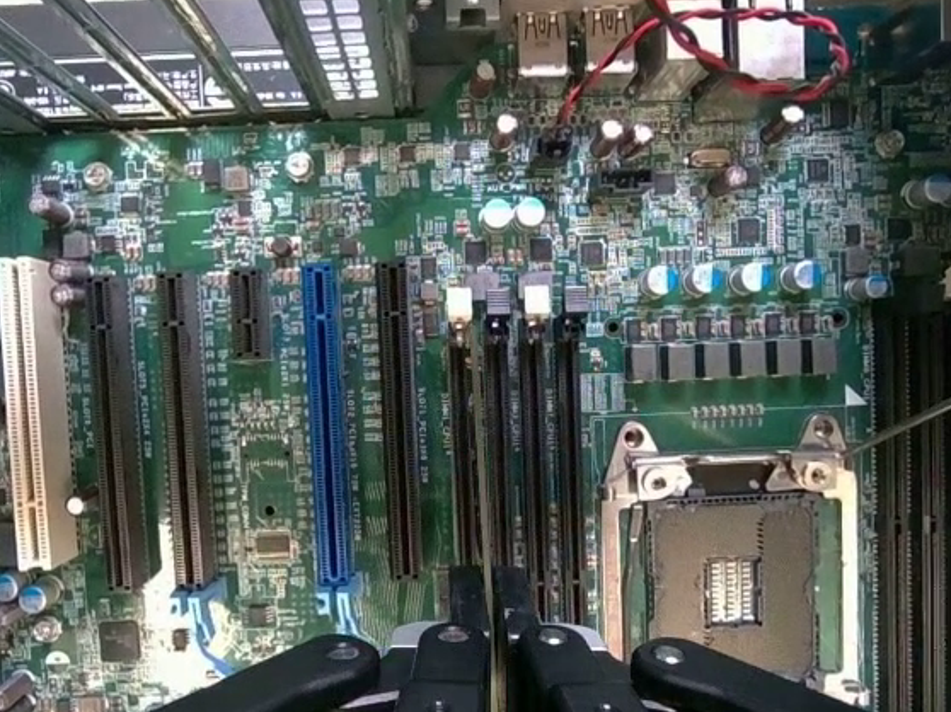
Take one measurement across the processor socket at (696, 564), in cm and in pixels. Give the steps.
Physical size ≈ 7.7 cm
Opposite edges: (601, 568), (858, 559)
Size in pixels = √((858 − 601)² + (568 − 559)²) = 257 px
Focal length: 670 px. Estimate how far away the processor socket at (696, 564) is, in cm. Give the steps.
Depth = focal length × physical size ÷ size in pixels = 670 × 7.7 ÷ 257 = 20.1 cm
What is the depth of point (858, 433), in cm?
19.7
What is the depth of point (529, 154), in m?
0.193
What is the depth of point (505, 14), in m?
0.174
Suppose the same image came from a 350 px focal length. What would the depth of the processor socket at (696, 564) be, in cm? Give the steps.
Depth = focal length × physical size ÷ size in pixels = 350 × 7.7 ÷ 257 = 10.5 cm
